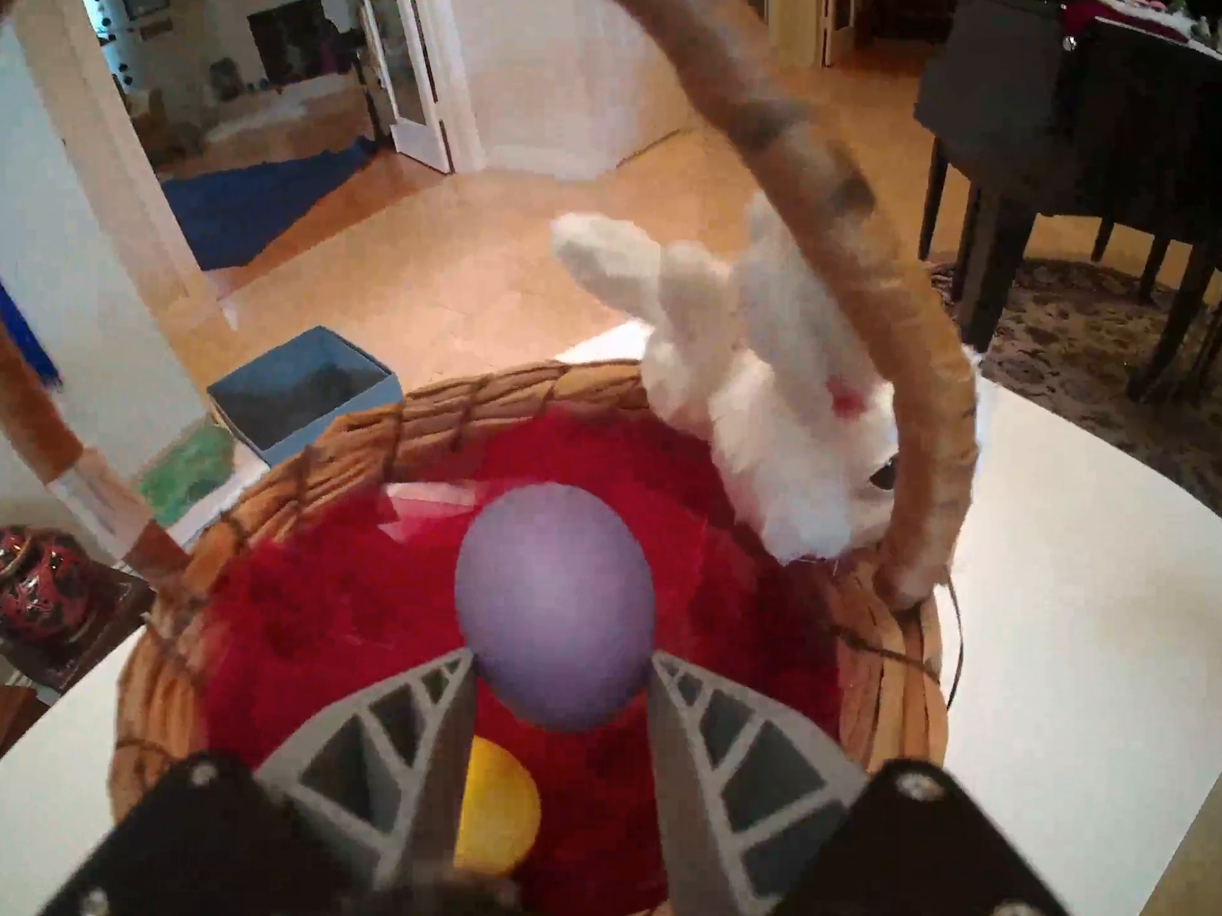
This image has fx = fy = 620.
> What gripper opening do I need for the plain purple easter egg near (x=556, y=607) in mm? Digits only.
41
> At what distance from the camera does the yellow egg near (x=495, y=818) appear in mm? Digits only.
130
